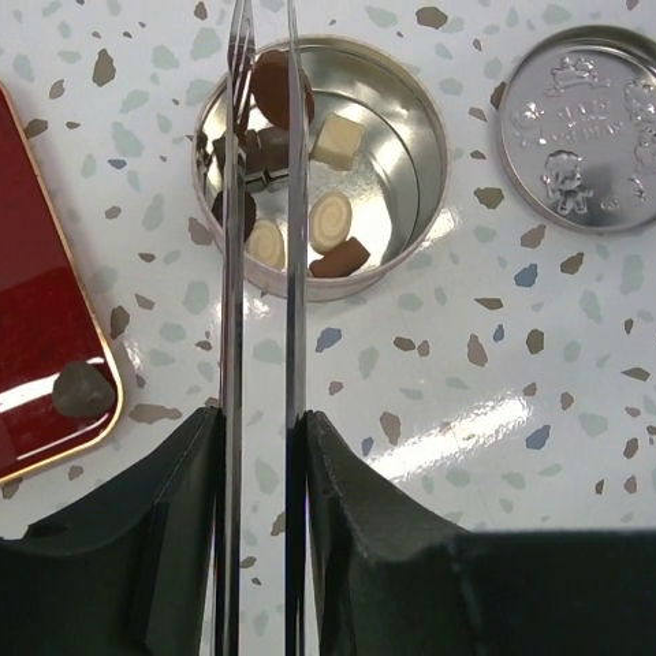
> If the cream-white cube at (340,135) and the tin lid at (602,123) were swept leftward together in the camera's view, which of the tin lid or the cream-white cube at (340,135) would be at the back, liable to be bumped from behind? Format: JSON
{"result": "the tin lid"}
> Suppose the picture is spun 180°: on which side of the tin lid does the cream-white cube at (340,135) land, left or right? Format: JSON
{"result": "right"}
